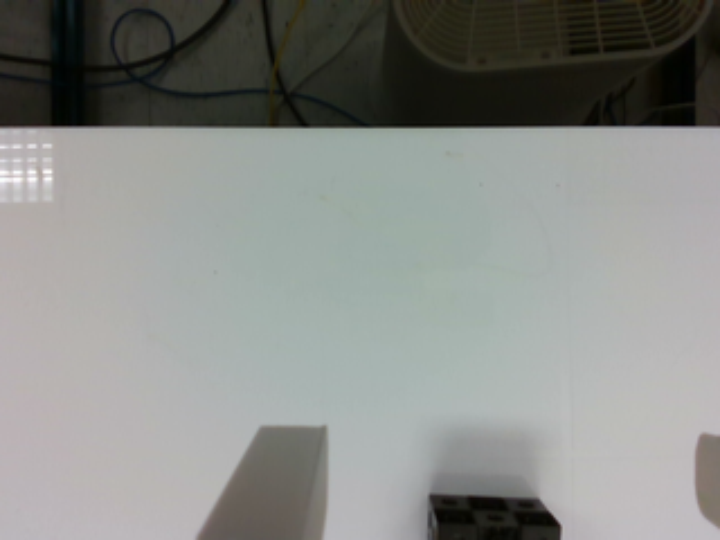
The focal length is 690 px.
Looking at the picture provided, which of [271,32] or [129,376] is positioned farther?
[271,32]

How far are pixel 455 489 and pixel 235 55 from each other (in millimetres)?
924

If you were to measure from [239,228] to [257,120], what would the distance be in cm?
80.3

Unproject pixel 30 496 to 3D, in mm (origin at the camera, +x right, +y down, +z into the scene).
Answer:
(-168, 115, 353)

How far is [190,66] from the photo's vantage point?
111.7 centimetres

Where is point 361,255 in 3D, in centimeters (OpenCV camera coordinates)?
(0.0, -0.7, 35.5)

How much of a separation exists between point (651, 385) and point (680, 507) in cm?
6.3

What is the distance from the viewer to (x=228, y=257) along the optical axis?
354 mm

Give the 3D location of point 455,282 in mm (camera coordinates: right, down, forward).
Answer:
(48, 7, 355)

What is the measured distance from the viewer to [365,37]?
3.652ft

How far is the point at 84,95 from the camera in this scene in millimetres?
1116

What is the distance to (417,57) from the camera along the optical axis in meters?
0.779

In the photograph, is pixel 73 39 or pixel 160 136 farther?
pixel 73 39

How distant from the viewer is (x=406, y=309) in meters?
0.354

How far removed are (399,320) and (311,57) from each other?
0.847m

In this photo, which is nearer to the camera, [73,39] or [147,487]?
[147,487]

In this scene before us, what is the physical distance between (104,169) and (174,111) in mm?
810

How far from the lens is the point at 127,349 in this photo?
354 mm

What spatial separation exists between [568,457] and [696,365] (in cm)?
8.0

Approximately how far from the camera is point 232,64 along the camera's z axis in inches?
43.93

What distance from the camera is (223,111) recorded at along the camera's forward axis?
1.119 m
